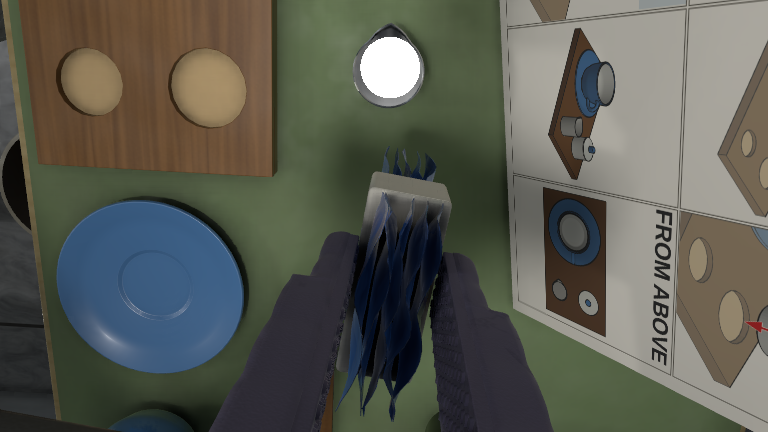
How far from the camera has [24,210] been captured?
1204 mm

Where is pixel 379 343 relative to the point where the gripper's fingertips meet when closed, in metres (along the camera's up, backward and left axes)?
(-0.025, -0.002, 0.006)

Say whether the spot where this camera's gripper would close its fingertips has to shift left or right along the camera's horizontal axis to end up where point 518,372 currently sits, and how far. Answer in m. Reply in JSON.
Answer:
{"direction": "right", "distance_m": 0.026}

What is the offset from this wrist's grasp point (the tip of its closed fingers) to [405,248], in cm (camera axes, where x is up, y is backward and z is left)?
(0.9, 0.3, -0.4)

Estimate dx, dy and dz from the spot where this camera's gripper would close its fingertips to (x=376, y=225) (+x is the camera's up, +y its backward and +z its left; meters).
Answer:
(0.018, 0.016, 0.007)

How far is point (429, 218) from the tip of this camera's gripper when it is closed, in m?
0.024

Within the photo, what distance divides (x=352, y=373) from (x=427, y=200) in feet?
0.212

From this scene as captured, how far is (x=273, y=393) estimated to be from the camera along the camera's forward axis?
0.105 meters

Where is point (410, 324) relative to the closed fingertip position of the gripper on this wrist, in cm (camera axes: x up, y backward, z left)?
(-1.5, 1.9, -0.5)

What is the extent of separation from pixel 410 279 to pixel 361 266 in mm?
29

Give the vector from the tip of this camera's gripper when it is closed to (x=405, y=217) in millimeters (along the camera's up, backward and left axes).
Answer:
(20, 6, -3)

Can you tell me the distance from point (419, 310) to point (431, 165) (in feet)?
0.346

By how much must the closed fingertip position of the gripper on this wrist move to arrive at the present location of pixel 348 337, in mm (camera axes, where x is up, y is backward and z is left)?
(-24, -8, 17)

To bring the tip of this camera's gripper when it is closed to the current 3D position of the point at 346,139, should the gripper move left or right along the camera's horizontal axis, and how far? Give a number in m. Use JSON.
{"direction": "left", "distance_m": 0.032}

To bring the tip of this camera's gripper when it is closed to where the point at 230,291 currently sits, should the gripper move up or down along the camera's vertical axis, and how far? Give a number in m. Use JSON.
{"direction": "down", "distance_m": 0.037}

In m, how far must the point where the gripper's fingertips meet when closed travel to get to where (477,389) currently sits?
0.089

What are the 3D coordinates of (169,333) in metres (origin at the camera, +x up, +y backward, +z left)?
(-0.094, -0.464, 0.172)

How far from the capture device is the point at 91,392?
0.493m

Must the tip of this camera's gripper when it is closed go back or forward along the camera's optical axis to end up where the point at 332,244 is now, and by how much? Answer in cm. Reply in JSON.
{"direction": "back", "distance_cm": 1.9}

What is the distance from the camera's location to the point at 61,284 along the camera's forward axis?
0.445 meters
